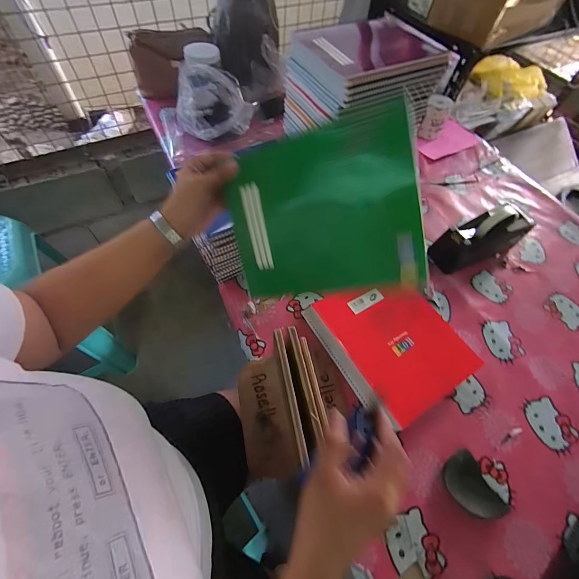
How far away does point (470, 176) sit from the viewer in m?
0.85

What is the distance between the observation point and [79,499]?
0.20m

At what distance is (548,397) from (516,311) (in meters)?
0.17

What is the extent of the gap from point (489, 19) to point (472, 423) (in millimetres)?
1061

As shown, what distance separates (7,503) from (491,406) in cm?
62.8

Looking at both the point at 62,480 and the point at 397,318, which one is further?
the point at 397,318

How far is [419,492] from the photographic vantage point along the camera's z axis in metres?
0.46

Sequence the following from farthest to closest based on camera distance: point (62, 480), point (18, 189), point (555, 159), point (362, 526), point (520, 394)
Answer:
point (555, 159) → point (18, 189) → point (520, 394) → point (362, 526) → point (62, 480)

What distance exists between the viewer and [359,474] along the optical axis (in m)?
0.28

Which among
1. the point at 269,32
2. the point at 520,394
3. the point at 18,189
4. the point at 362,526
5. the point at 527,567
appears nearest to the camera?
the point at 362,526

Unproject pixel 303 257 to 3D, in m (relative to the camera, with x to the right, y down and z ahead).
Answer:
(0.029, -0.068, 0.645)

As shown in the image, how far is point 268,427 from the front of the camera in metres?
0.48

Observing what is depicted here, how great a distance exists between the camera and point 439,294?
25.21 inches

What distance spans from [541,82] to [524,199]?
789mm

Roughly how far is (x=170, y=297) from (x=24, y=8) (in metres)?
0.92

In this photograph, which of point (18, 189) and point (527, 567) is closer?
point (527, 567)

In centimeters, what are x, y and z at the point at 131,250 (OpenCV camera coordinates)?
(-20.9, -5.2, 39.8)

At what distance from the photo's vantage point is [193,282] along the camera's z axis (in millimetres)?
1274

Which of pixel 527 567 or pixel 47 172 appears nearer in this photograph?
pixel 527 567

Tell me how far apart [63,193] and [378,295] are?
45.81 inches

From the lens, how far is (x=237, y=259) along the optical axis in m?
0.61

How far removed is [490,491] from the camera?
45.6 centimetres

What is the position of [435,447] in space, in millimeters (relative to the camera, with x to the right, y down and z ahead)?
(237, 256, 489)
